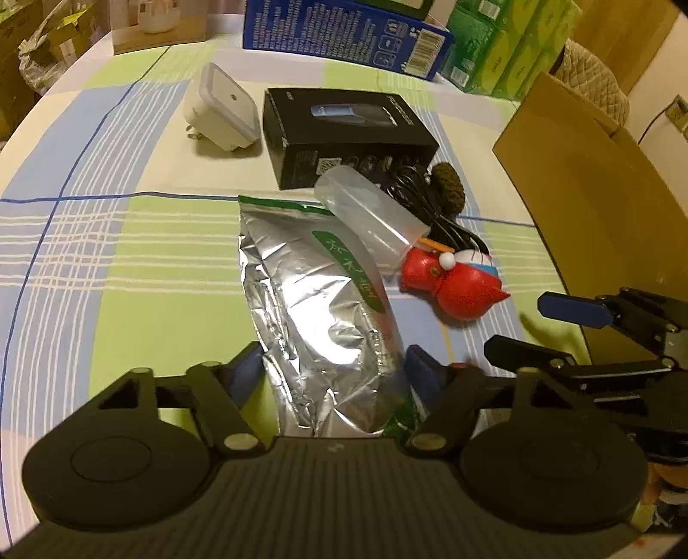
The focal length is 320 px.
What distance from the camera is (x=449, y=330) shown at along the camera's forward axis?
202 mm

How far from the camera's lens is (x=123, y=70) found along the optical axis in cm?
26.5

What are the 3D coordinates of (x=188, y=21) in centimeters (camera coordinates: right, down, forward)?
(-19.3, -33.1, 29.2)

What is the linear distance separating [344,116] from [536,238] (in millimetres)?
225

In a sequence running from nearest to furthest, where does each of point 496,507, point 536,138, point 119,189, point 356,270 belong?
1. point 496,507
2. point 356,270
3. point 119,189
4. point 536,138

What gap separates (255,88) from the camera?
28.7 centimetres

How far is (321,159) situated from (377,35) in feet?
0.893

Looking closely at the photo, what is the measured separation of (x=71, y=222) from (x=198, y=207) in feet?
0.331

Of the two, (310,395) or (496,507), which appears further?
(310,395)

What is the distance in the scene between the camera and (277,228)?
6.34 inches

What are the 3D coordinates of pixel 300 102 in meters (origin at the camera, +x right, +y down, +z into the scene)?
(-0.026, -0.129, 0.217)

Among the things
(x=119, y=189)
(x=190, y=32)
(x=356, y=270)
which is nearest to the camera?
(x=356, y=270)

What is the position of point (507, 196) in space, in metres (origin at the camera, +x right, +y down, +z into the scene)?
(0.185, -0.082, 0.303)

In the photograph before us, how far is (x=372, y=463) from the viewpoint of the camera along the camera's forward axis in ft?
0.179

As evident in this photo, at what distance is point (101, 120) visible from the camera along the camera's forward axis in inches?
8.69

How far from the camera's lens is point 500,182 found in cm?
31.2

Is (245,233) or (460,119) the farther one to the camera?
(460,119)

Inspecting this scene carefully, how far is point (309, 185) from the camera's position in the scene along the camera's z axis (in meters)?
0.232

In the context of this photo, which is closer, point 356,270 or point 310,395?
point 310,395

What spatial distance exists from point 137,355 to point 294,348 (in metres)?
0.091

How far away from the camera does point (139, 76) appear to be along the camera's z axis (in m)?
0.265

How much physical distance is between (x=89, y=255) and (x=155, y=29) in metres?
0.336

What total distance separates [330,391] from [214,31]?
50.0 cm
